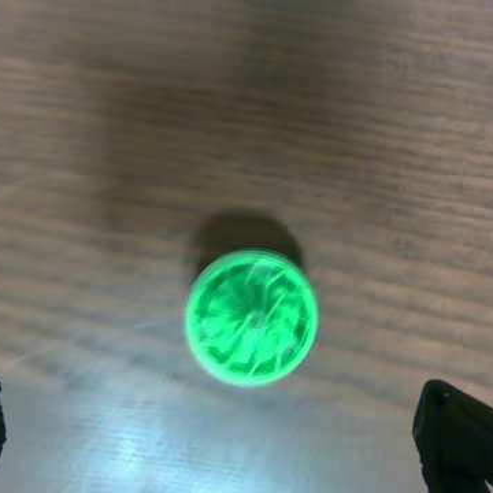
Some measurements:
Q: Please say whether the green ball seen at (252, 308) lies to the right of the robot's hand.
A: Yep
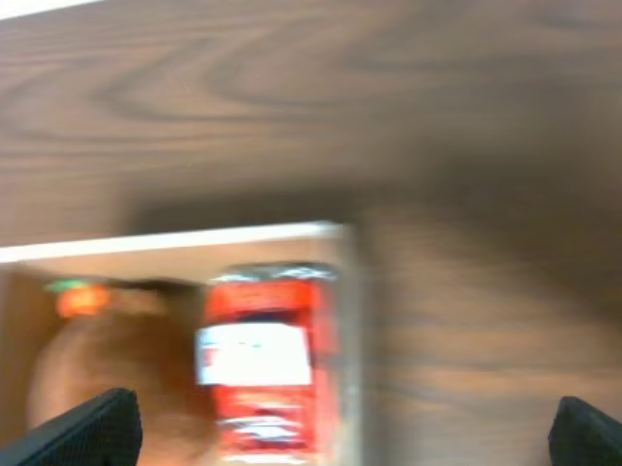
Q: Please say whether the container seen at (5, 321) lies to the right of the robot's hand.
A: Nope
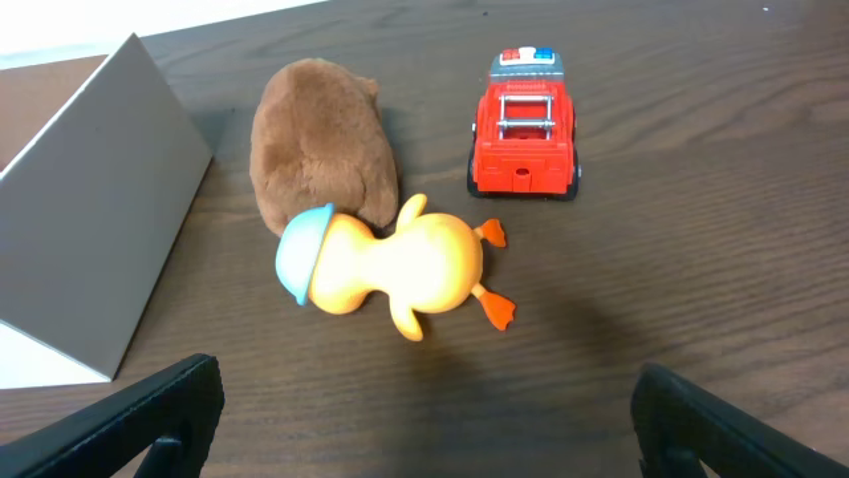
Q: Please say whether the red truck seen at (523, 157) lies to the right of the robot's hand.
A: Yep
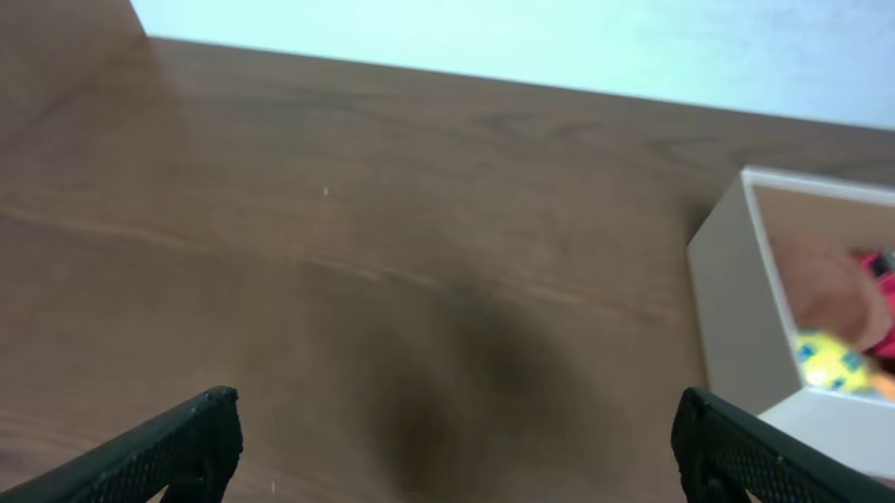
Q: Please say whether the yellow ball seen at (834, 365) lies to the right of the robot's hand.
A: Yep
